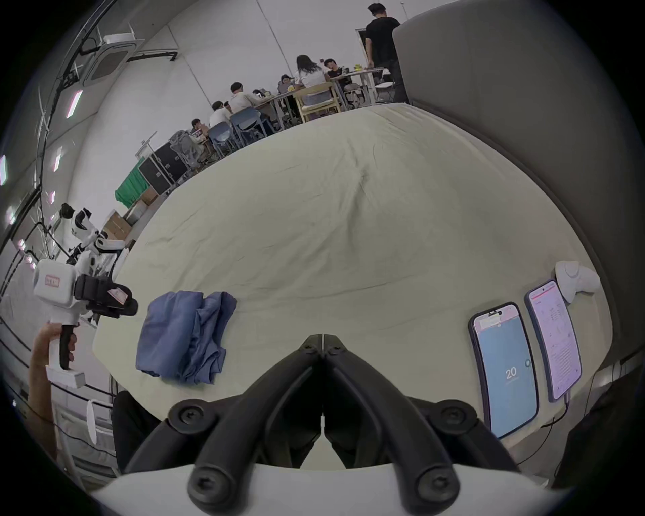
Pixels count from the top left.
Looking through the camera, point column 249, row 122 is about 237 cm away.
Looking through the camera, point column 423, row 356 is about 18 cm away.
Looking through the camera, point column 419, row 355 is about 18 cm away.
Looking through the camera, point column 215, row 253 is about 43 cm away.
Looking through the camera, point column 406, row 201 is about 33 cm away.
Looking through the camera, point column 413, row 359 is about 18 cm away.
